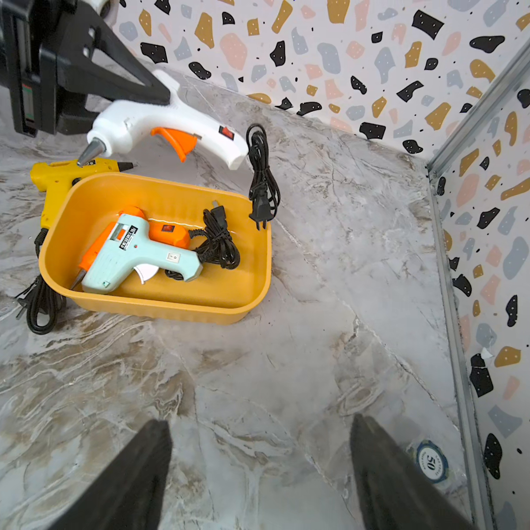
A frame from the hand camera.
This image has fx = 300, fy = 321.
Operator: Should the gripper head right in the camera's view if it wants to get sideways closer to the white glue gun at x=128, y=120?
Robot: no
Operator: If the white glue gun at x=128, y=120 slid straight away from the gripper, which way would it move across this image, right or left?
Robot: left
